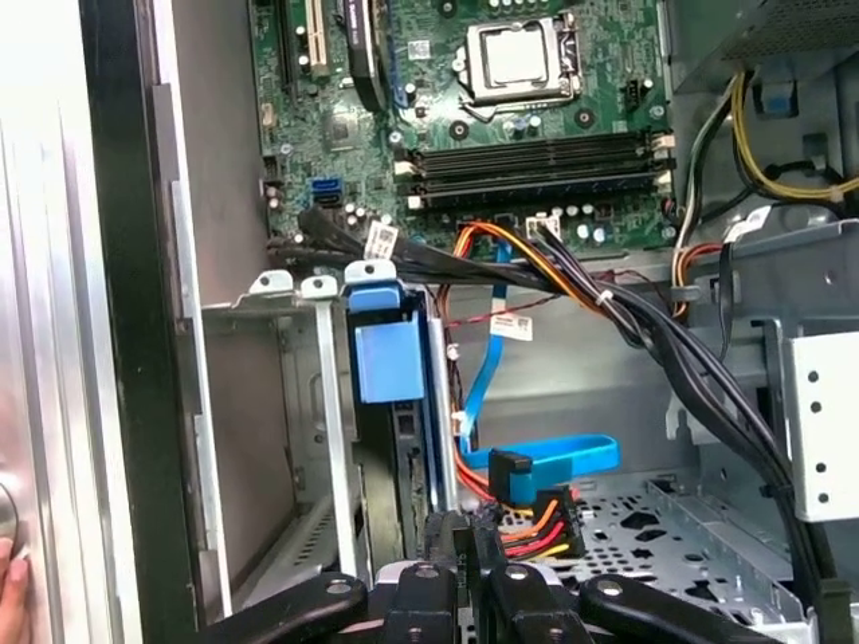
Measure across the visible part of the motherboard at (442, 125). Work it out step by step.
True span ≈ 24.3 cm
Opposite edges: (261, 125), (669, 125)
Span in the image = 669 - 261 = 408 px
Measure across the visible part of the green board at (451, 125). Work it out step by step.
True span ≈ 24.1 cm
Opposite edges: (261, 125), (667, 125)
Span in the image = 667 - 261 = 406 px
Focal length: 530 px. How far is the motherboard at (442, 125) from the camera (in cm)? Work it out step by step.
Depth = focal length × true span / span in the image = 530 × 24.3 / 408 = 31.6 cm
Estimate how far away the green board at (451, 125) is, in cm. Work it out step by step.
Depth = focal length × true span / span in the image = 530 × 24.1 / 406 = 31.5 cm
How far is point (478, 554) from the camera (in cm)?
13.1
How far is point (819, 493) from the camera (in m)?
0.172
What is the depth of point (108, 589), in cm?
34.9
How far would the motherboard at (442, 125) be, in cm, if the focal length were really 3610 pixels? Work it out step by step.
Depth = focal length × true span / span in the image = 3610 × 24.3 / 408 = 215.0 cm
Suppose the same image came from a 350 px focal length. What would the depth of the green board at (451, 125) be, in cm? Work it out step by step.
Depth = focal length × true span / span in the image = 350 × 24.1 / 406 = 20.8 cm
